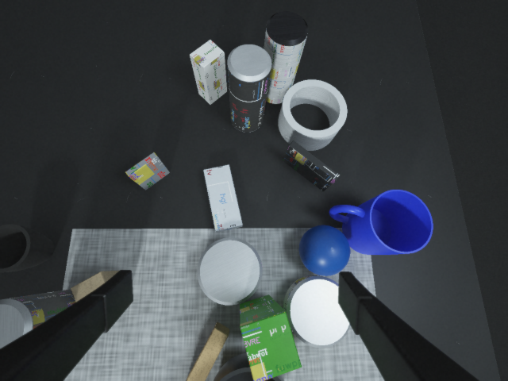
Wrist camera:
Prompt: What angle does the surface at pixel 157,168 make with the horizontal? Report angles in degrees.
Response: 90

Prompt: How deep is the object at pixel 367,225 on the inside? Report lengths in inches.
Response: 3.4

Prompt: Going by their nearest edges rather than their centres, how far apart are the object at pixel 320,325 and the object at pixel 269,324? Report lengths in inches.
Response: 0.5

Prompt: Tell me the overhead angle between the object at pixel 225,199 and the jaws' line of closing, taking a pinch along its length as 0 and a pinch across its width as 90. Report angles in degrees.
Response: 76

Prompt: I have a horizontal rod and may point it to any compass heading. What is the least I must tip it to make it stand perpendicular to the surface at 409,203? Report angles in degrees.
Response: 0

